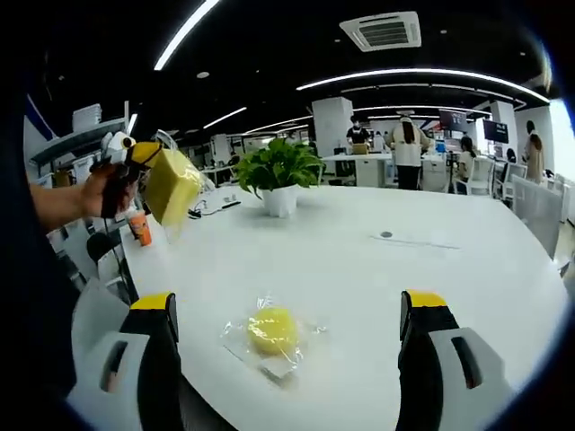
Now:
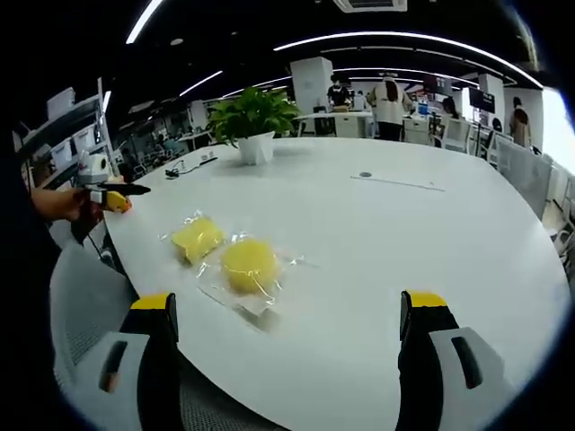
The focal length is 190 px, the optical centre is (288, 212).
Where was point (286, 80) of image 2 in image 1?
[307, 119]
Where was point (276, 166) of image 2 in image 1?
[298, 219]
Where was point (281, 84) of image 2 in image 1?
[303, 123]
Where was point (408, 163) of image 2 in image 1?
[427, 218]
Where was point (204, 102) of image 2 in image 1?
[227, 137]
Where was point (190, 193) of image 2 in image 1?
[212, 240]
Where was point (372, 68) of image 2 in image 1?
[390, 107]
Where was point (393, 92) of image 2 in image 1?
[410, 133]
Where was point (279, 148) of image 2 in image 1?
[302, 198]
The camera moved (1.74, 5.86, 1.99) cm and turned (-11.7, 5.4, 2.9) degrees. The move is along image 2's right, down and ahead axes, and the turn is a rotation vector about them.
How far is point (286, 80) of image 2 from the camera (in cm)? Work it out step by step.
Same point in image 1: (307, 119)
Lens distortion: too large to triangulate
Depth by eye ≈ 488.4 cm
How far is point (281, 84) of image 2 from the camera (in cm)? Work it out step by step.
Same point in image 1: (303, 123)
Lens distortion: too large to triangulate
Depth by eye ≈ 504.6 cm
